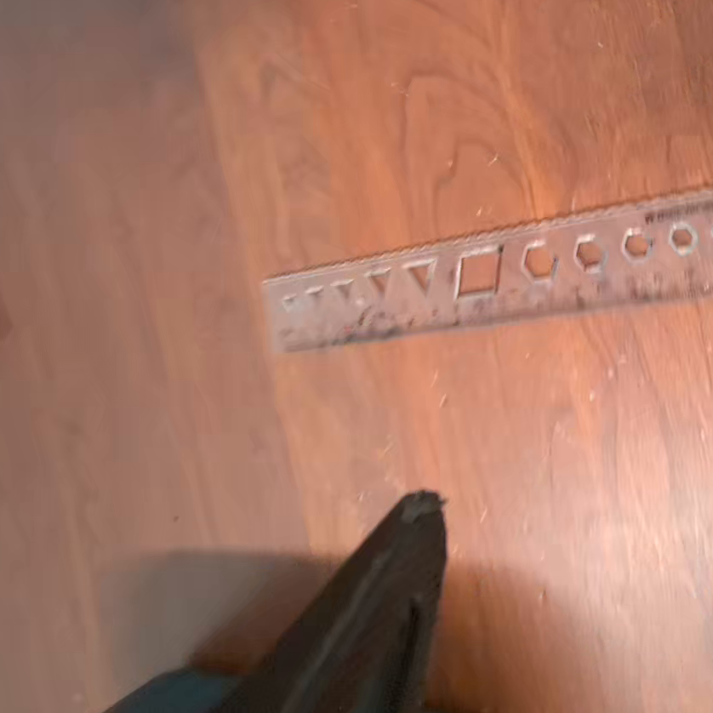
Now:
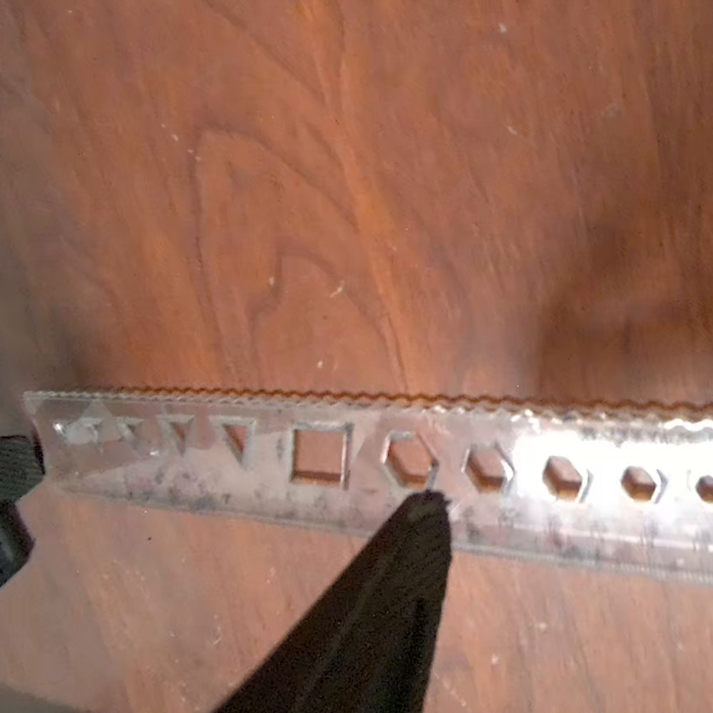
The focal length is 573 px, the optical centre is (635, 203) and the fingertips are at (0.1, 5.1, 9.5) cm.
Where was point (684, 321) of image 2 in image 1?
[699, 134]
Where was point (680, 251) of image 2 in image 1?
[694, 94]
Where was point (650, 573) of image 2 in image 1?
[689, 299]
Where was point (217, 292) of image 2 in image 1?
[412, 179]
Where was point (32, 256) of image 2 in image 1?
[281, 182]
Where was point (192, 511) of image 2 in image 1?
[381, 342]
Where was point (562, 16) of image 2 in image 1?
out of view
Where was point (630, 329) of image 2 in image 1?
[670, 146]
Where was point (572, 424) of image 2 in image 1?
[639, 211]
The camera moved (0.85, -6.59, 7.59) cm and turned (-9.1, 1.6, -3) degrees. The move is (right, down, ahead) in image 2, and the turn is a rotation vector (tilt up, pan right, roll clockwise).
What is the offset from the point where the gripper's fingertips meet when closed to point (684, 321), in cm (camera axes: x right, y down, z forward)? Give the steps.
In image 1: (699, 134)
Lens distortion: small
Without the rotation = (699, 134) rotated by (9.1, -1.6, 3) degrees = (691, 43)
Parallax in y = 43 - 321 = -278 px
Pixels from centre = 43 - 203 = -160 px
Depth = (focal length · move down - pixels from centre · move ahead) / parallax = (573 · (-6.59) - (-160) · 7.59) / (-278) = (-3776.07 - (-1214.4)) / (-278) = -2561.67 / (-278) = 9.2 cm
Right of the camera = (x - centre x) · depth / focal length = (684 - 635) · 9.2 / 573 = 0.8 cm
Down from the camera = (y - centre y) · depth / focal length = (321 - 203) · 9.2 / 573 = 1.9 cm
Offset = (right, down, depth) - fingertips = (0.8, 1.9, 9.2) - (0.1, 5.1, 9.5) = (0.7, -3.2, -0.3) cm
Is that point where the fingertips would close? no
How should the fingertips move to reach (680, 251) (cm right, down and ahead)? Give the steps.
In image 1: (694, 94)
Lens distortion: small
Without the rotation = (694, 94) rotated by (9.1, -1.6, 3) degrees = (688, -1)
Parallax in y = -1 - 251 = -252 px
Pixels from centre = -1 - 203 = -204 px
Depth = (focal length · move down - pixels from centre · move ahead) / parallax = (573 · (-6.59) - (-204) · 7.59) / (-252) = (-3776.07 - (-1548.36)) / (-252) = -2227.71 / (-252) = 8.8 cm
Right of the camera = (x - centre x) · depth / focal length = (680 - 635) · 8.8 / 573 = 0.7 cm
Down from the camera = (y - centre y) · depth / focal length = (251 - 203) · 8.8 / 573 = 0.7 cm
Offset = (right, down, depth) - fingertips = (0.7, 0.7, 8.8) - (0.1, 5.1, 9.5) = (0.6, -4.4, -0.7) cm
Is that point where the fingertips would close? no
